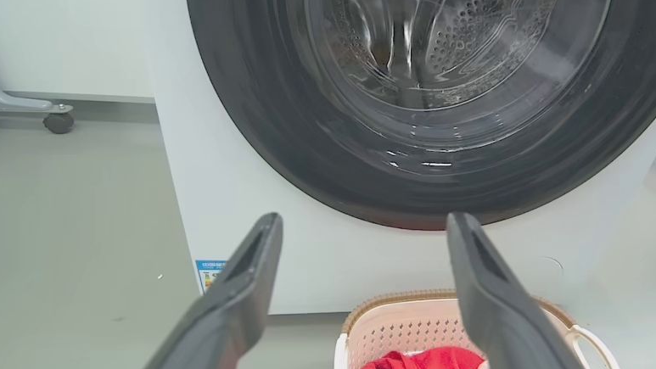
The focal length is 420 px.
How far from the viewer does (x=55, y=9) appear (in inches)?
41.94

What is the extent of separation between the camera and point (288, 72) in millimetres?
415

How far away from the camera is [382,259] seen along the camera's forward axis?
558 mm

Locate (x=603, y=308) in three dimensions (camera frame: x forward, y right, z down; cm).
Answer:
(69.1, 50.4, 22.5)

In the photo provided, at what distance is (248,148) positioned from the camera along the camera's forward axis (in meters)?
0.466

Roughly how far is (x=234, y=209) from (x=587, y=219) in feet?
1.529

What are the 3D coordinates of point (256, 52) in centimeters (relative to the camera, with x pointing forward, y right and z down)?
(39.7, -6.5, -12.2)

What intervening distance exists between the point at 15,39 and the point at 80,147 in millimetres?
321

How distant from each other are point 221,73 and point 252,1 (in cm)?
7.1

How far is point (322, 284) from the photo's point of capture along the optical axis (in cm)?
58.5

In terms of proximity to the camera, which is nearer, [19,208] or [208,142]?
[208,142]

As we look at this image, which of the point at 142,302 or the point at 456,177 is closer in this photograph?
the point at 456,177

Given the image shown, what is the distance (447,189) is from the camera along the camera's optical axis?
1.519 feet

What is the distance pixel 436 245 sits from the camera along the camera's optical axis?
54.2cm

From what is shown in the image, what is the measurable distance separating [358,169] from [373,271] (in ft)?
0.601

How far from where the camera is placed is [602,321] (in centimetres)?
66.4

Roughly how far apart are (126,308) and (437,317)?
1.607 feet

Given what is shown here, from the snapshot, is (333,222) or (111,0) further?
(111,0)

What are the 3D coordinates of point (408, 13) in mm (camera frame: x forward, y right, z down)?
(438, 86, -179)

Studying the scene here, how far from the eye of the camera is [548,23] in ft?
1.399

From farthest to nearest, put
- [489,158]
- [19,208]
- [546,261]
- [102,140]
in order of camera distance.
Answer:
[102,140], [19,208], [546,261], [489,158]

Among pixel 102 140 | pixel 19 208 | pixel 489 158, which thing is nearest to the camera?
pixel 489 158

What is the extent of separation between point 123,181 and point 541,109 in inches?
34.70
